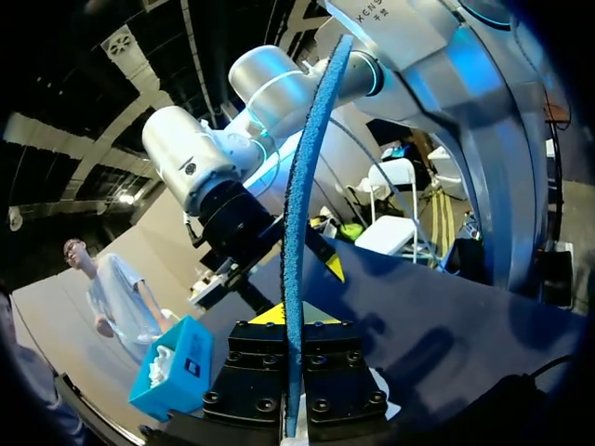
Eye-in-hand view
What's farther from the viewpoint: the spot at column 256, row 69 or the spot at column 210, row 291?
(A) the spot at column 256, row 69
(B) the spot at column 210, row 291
B

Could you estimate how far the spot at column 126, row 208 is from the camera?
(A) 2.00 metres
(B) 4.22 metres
B

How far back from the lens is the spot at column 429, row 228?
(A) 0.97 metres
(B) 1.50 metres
B

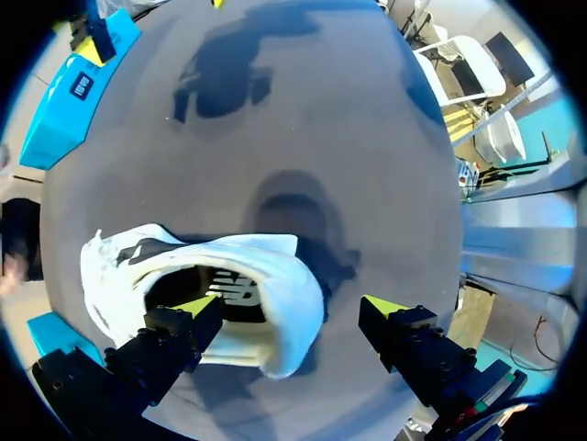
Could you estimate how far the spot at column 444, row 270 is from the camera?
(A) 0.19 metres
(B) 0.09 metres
A

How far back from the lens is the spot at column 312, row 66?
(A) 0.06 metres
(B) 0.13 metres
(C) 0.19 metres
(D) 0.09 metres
C

